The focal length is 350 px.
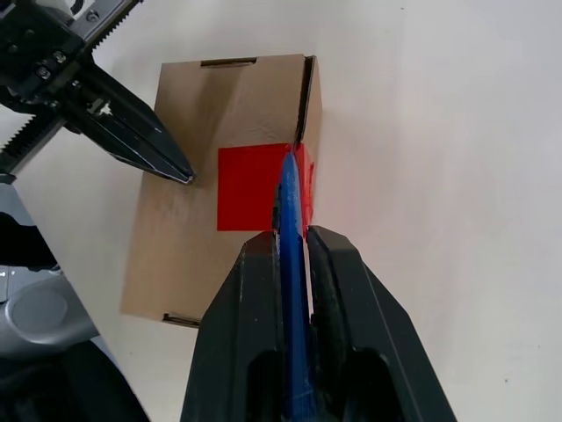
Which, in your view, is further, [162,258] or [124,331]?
[124,331]

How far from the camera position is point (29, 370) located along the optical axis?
14.59 inches

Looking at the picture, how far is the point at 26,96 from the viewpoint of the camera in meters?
0.148

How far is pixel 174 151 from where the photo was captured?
17.1cm

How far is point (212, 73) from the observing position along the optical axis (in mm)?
185

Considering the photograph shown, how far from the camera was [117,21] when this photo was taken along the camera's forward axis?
0.167 meters

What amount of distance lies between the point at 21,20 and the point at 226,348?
0.534ft

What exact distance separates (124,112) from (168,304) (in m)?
0.096

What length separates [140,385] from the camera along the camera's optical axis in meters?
0.235

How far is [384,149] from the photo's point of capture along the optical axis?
22.0 cm

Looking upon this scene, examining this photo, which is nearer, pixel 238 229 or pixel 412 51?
pixel 238 229

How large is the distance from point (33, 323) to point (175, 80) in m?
0.355

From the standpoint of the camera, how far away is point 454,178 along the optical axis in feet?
0.678

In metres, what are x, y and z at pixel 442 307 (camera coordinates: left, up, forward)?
(-0.094, -0.057, 0.196)

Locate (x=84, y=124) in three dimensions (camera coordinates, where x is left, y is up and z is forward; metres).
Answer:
(0.090, 0.038, 0.163)

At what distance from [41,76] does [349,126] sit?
0.554 ft

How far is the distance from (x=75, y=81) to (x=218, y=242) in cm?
10.0

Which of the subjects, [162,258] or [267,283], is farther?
[162,258]

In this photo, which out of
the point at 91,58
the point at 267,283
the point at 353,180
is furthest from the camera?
the point at 353,180

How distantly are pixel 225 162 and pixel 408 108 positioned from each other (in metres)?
0.126

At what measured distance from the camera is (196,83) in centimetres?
18.6

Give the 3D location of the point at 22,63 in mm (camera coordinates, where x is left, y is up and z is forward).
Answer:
(106, 59, 145)

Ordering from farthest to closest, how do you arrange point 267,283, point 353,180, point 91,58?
point 353,180 → point 91,58 → point 267,283
